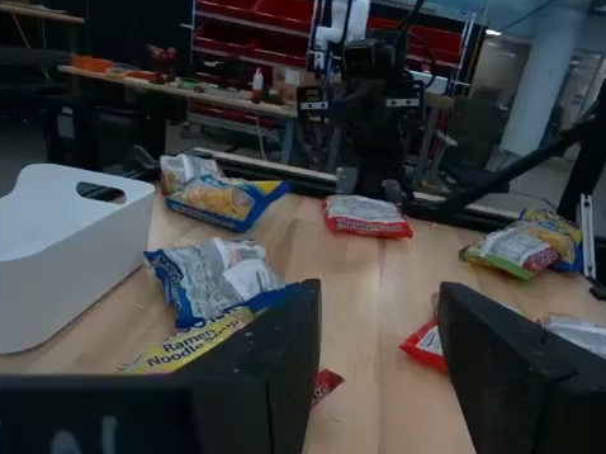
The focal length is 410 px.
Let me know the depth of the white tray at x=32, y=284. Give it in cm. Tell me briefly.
The depth is 28.9 cm.
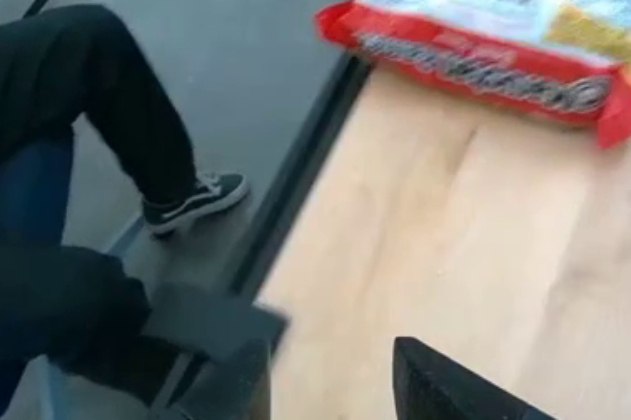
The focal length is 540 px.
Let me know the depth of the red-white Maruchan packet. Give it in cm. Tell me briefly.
The depth is 19.4 cm.
